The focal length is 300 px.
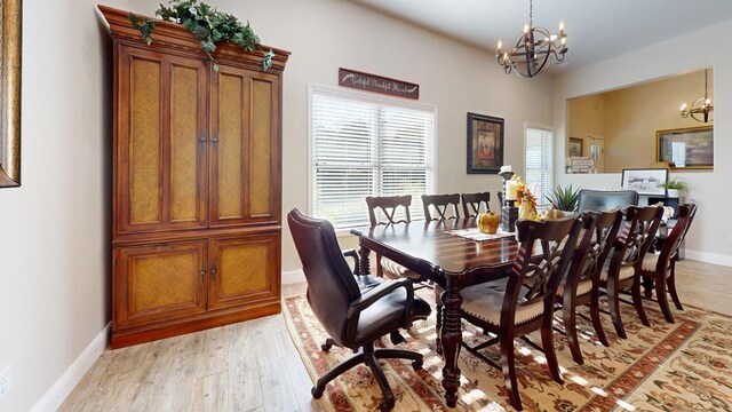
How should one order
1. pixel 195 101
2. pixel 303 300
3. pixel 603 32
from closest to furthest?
pixel 195 101 < pixel 303 300 < pixel 603 32

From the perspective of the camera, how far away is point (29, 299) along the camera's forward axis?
1387 millimetres

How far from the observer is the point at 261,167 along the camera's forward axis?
2582mm

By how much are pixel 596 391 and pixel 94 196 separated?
3278 millimetres

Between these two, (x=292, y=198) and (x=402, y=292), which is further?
(x=292, y=198)

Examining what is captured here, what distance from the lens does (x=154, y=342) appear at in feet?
7.19

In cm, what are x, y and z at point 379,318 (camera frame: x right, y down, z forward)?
(7, 58, 156)

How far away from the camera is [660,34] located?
4473 mm

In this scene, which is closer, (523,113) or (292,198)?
(292,198)

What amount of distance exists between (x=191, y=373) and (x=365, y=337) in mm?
1187

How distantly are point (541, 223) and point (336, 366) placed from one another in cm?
131

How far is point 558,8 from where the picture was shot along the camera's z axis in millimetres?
3775

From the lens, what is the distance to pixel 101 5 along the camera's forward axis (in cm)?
204

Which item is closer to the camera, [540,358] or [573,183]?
[540,358]

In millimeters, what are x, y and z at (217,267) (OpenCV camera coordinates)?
(-1165, 481, 2398)

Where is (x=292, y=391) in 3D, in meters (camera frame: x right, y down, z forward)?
(-0.41, 1.04, 1.70)

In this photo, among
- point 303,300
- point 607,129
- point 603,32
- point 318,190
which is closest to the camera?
point 303,300

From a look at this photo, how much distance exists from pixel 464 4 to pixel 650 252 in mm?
3399

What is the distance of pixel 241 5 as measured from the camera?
3.11 meters

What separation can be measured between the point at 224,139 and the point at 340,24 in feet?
7.24

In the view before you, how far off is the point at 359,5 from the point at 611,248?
3699 millimetres

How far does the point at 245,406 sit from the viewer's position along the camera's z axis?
159 cm

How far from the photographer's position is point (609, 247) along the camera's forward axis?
2053mm
